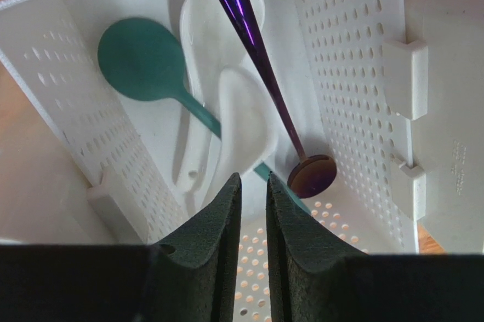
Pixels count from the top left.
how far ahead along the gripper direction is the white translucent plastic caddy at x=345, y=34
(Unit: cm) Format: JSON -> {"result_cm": 6.9}
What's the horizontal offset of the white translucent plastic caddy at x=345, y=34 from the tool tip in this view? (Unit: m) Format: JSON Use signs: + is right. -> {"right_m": 0.044}
